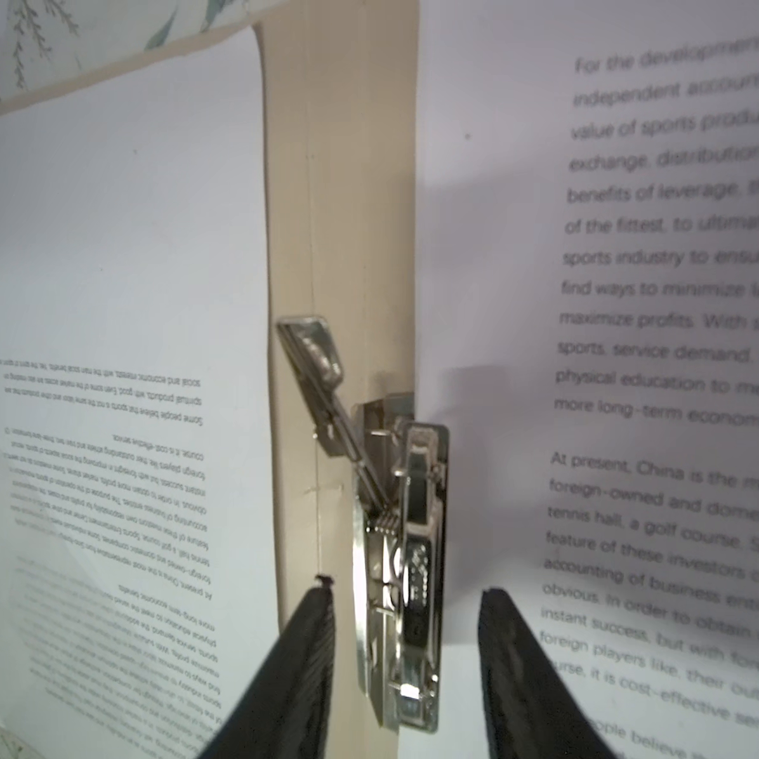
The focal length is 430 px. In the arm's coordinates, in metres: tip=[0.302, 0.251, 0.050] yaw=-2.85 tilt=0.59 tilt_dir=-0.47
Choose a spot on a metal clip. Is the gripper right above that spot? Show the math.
Metal clip: pixel (405, 625)
Spot straight below the gripper: (413, 600)
Error right in the picture ≈ -0.002 m
Error up in the picture ≈ -0.007 m
Picture right, in the arm's axes = (cos(yaw), sin(yaw)) = (cos(-2.85), sin(-2.85)) = (-0.958, -0.287)
Picture up, in the arm's axes = (-sin(yaw), cos(yaw)) = (0.287, -0.958)
Move = error right × picture right + error up × picture up = -0.002 × (-0.958, -0.287) + (-0.007) × (0.287, -0.958) = (0.000, 0.007) m
Goal = tip + move = (0.302, 0.251) + (0.000, 0.007) = (0.302, 0.258) m
Distance to move = √(0.000² + 0.007²) = 0.007 m
Lined up (within 0.02 m)? 0.007 < 0.02, so yes
